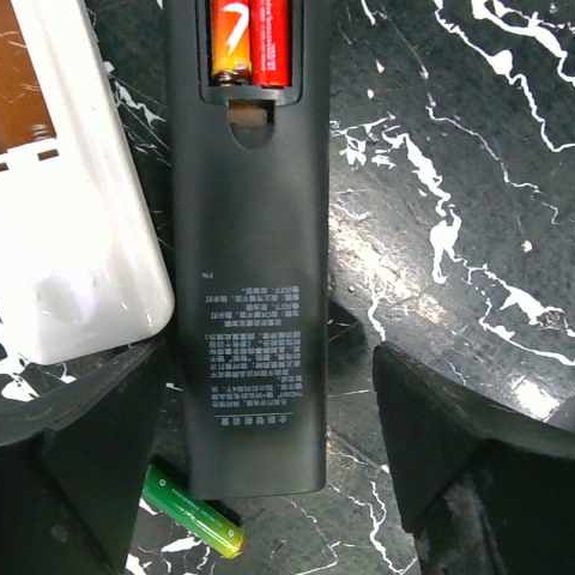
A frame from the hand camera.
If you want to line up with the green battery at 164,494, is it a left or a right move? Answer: The answer is left.
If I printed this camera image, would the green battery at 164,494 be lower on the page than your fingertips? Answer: Yes.
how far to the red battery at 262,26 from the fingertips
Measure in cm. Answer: My estimate: 9 cm.
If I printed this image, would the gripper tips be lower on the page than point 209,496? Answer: No.
